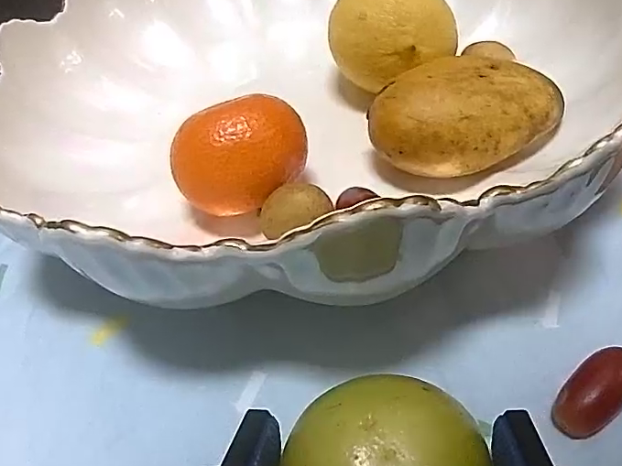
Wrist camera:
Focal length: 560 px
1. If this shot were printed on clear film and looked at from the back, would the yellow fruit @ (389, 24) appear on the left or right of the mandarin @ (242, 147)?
Left.
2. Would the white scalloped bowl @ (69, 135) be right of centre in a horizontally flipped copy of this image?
Yes.
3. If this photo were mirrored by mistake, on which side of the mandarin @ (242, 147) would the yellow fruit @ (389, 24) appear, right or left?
Left.
